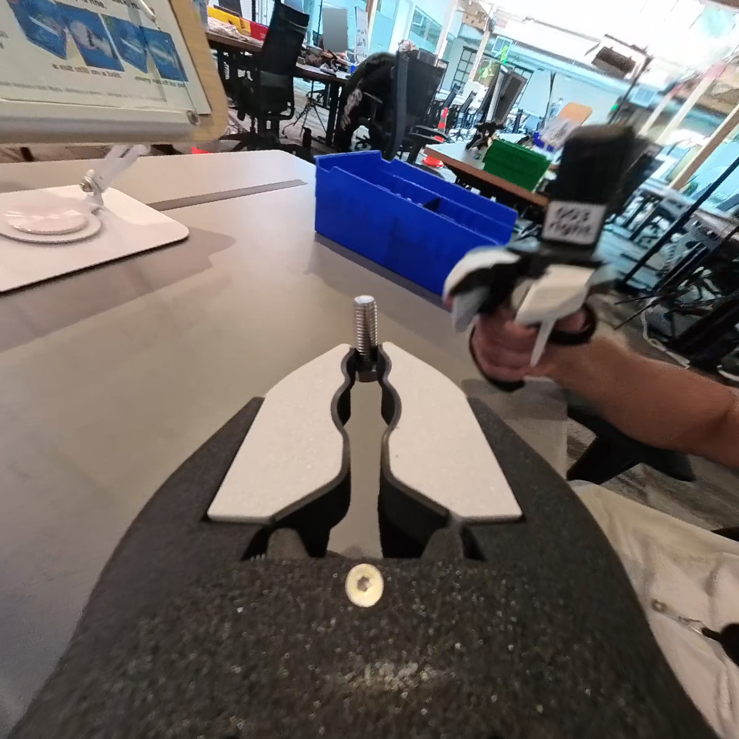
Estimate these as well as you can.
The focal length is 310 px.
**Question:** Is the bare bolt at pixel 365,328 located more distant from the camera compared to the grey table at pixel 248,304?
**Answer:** No

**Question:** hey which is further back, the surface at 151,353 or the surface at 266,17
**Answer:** surface at 266,17

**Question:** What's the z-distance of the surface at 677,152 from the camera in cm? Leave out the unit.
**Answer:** 449.7

